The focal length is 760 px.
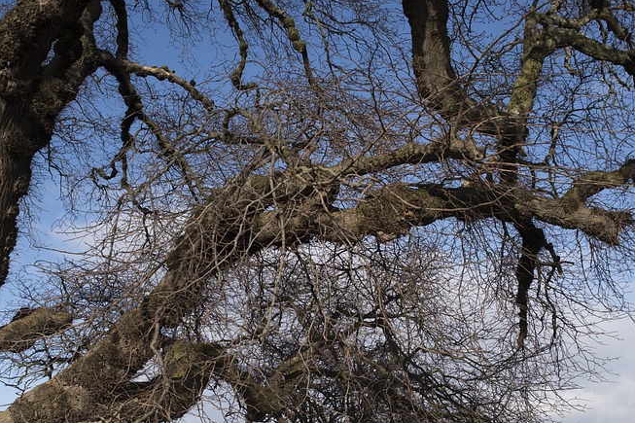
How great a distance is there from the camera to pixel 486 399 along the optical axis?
8.72 meters

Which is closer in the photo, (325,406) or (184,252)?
(184,252)

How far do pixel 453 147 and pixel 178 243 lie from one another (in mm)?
2568

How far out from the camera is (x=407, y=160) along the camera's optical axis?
22.7ft

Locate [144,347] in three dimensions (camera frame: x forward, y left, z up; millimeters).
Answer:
(7880, 1819, -1432)

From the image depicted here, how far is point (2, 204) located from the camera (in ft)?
29.3

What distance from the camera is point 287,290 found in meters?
7.29

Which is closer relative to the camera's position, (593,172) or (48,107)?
(593,172)

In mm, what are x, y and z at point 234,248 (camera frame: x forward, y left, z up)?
(6374, 693, -315)

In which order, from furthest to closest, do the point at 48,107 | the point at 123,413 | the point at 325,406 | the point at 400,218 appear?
the point at 325,406 > the point at 48,107 > the point at 123,413 > the point at 400,218

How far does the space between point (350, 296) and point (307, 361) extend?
39.4 inches

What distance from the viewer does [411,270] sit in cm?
667

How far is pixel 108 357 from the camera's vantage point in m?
8.11

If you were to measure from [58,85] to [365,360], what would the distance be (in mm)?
5206

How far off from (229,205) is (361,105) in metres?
1.38

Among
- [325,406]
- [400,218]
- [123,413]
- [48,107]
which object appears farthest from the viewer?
[325,406]

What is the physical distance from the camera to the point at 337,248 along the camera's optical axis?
6647 millimetres

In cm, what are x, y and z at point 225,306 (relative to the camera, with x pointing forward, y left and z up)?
(651, 80, -82)

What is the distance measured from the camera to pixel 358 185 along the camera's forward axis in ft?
21.0

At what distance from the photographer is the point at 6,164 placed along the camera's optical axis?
885 centimetres

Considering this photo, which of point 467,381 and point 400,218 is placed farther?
point 467,381

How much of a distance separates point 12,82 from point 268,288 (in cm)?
395

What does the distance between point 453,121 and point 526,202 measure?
150 cm
